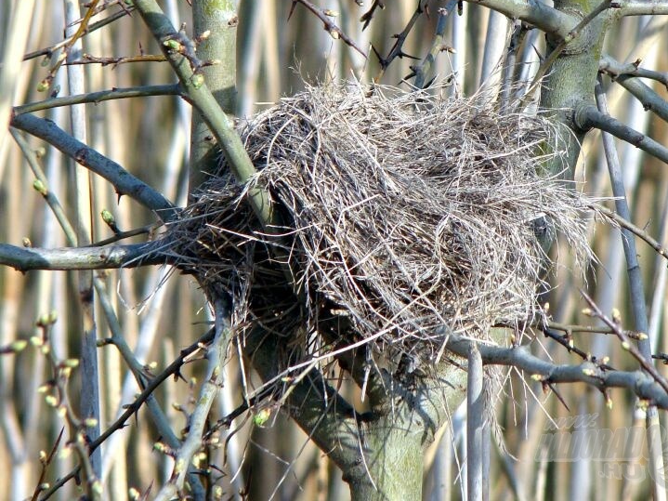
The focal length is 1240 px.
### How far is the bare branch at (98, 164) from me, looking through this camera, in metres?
Approx. 0.534 m.

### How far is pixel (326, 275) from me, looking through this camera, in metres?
Approx. 0.483 m.

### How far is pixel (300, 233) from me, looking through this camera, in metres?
Approx. 0.486 m.

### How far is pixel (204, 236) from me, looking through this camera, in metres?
Approx. 0.510 m.

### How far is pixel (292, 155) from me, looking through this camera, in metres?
Approx. 0.511 m.

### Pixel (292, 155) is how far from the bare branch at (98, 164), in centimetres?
Approx. 8.8 cm.

